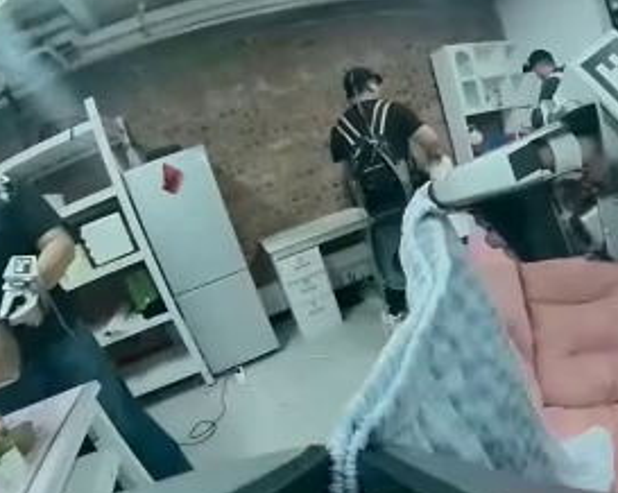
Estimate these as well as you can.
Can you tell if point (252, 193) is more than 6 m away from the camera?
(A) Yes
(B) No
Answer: B
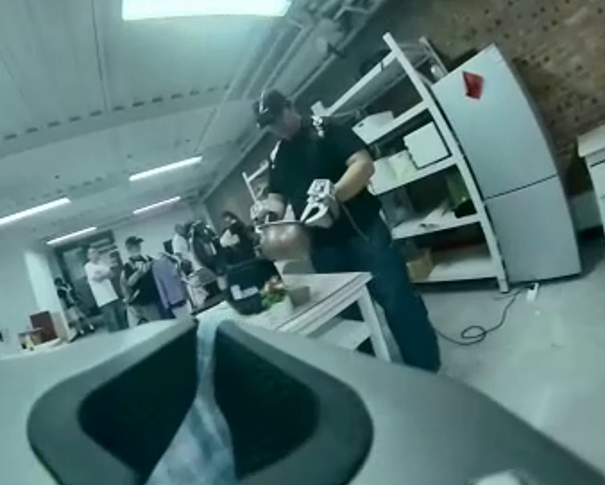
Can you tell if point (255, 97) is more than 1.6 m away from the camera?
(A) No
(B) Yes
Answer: B
